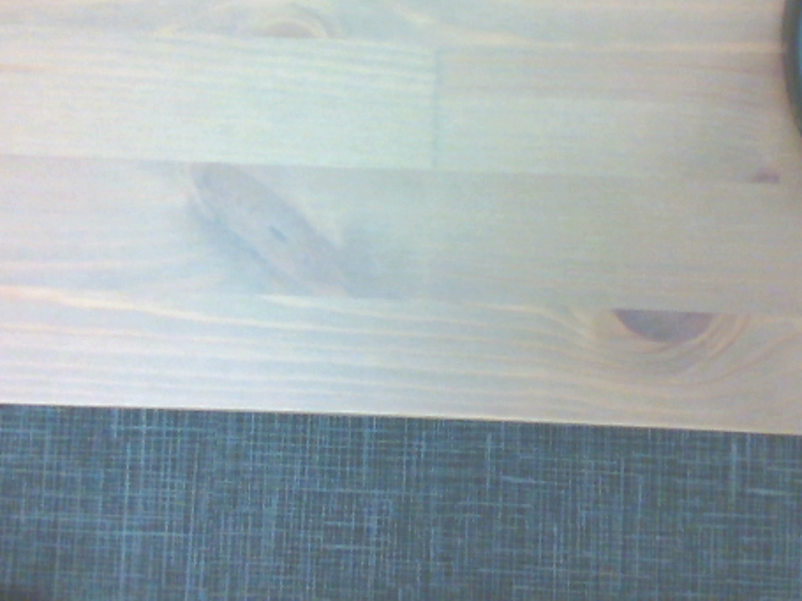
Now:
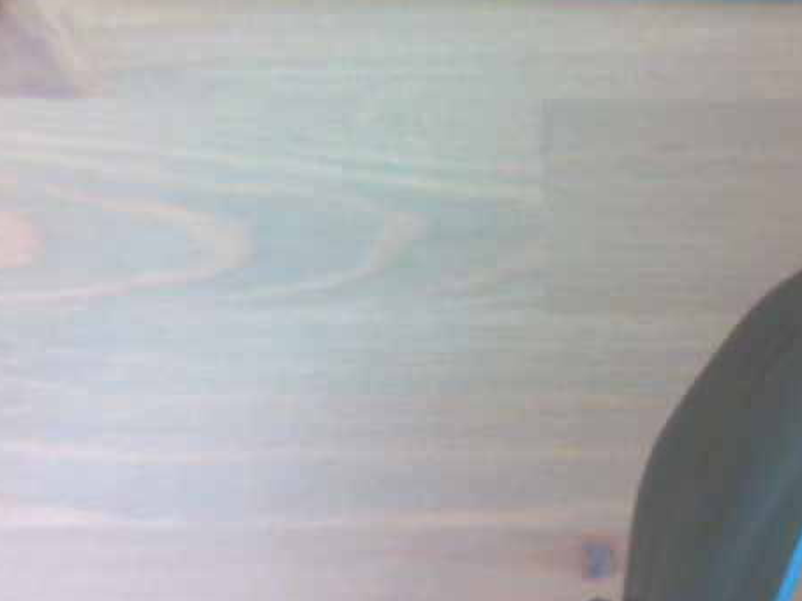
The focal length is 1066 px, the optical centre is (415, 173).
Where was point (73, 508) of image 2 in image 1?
[512, 36]
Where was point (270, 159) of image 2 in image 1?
out of view
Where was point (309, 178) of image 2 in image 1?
out of view
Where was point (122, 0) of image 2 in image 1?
out of view
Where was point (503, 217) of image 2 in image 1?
out of view
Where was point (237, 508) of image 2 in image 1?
[612, 38]
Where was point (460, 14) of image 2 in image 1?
out of view
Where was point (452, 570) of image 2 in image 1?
[742, 78]
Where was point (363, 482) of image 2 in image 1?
[691, 24]
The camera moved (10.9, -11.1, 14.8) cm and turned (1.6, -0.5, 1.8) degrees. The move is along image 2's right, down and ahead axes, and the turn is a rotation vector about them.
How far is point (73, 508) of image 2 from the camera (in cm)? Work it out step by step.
In image 1: (512, 36)
Lens distortion: small
With the camera's turn undone = (512, 36) rotated by (-1.6, 0.5, -1.8) degrees = (517, 63)
Disparity in y = 63 − 508 = -445 px
Pixels from centre = 63 − 173 = -110 px
Depth = (focal length × move down − pixels from centre × move ahead) ÷ disparity = (1066 × (-11.1) − (-110) × 14.8) ÷ (-445) = (-11832.6 − (-1628)) ÷ (-445) = -10204.6 ÷ (-445) = 22.9 cm
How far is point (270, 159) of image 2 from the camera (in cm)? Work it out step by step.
In image 1: out of view, so can't triangulate
Depth by eye ≈ 22.9 cm
